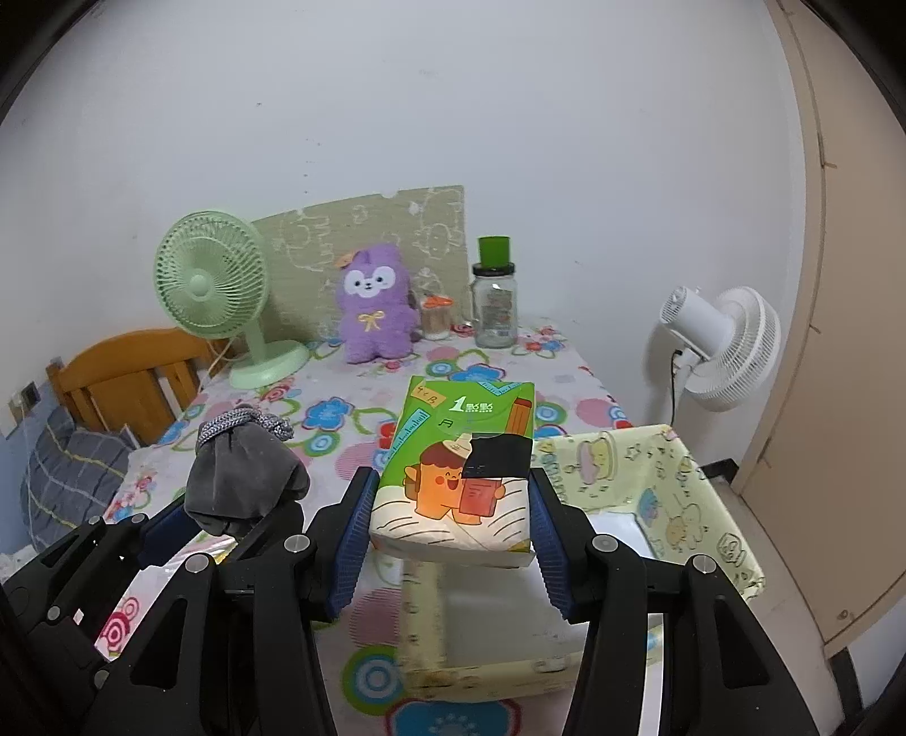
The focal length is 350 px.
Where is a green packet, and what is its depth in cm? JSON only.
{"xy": [451, 499], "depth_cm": 10.4}
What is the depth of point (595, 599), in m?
0.06
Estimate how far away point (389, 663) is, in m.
0.19
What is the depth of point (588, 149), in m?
0.54
